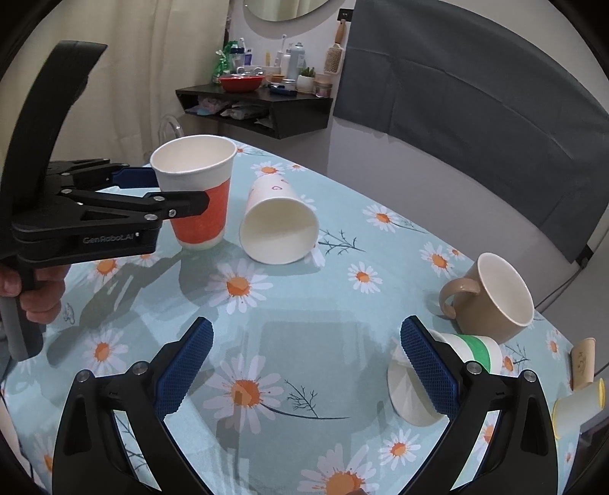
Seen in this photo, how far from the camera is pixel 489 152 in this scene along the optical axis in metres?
0.522

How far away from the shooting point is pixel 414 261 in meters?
0.274

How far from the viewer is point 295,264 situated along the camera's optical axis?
241 millimetres

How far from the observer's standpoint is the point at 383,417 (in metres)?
0.143

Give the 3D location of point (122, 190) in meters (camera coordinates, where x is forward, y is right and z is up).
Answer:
(0.282, -0.288, 0.100)

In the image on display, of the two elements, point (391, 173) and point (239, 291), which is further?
point (391, 173)

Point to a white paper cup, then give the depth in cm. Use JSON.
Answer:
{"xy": [280, 225], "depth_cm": 21.6}

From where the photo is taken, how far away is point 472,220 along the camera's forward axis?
0.679m

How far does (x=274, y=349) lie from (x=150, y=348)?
10.5cm

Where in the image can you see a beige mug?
[495, 293]

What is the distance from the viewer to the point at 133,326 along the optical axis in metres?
0.158

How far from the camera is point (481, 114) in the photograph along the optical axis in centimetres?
47.2

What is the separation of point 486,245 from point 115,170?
1003 millimetres

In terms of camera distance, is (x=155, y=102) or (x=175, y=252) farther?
(x=155, y=102)

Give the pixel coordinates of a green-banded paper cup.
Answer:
(451, 340)

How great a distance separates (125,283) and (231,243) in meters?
0.124

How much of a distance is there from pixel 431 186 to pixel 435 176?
0.039 m

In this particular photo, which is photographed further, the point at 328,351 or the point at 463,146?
the point at 463,146

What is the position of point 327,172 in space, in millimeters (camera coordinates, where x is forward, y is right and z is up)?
(980, 108, 353)

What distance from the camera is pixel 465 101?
0.486m
